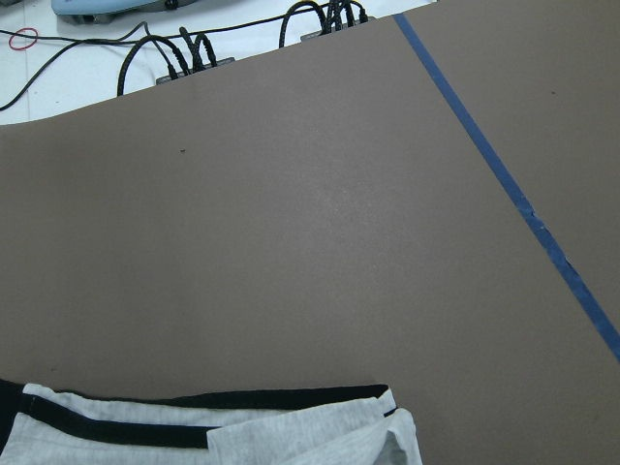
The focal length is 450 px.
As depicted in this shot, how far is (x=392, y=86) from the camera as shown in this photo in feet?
1.208

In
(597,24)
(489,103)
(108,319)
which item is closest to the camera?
(108,319)

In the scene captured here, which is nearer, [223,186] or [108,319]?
[108,319]

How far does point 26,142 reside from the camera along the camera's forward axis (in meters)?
0.366

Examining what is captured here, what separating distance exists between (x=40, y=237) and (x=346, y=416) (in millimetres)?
249

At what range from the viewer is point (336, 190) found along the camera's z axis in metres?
0.326

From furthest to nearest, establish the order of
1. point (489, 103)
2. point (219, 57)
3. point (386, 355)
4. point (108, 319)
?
1. point (219, 57)
2. point (489, 103)
3. point (108, 319)
4. point (386, 355)

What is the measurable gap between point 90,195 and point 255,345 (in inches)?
6.91

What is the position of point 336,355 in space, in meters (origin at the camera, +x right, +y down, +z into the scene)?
(0.015, 0.075, 0.271)

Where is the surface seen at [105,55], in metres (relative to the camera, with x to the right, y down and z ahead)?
(-0.260, -0.221, 0.564)

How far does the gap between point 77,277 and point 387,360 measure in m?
0.214

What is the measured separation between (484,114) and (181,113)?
0.798 ft

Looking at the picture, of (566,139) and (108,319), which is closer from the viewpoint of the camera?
(108,319)

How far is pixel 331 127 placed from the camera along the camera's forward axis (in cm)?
35.3

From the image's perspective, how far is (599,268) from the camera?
0.934 feet

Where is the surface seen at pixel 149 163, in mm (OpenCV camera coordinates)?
(-126, -53, 349)

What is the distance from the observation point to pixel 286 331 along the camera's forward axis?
27.9cm

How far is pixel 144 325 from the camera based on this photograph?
0.288 metres

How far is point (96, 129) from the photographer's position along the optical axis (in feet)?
1.209

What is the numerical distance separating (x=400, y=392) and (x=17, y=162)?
33.7cm

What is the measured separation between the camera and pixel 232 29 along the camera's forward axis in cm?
56.7

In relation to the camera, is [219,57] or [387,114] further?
[219,57]

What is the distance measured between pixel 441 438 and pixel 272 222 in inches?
6.73
